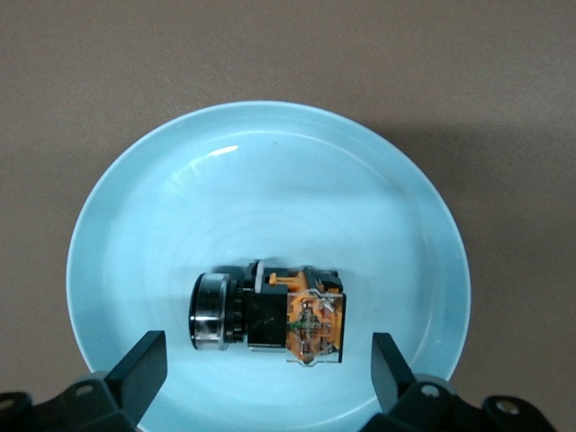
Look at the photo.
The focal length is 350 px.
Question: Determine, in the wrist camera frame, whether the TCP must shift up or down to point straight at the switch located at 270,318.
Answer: up

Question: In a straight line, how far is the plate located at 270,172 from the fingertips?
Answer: 3.3in

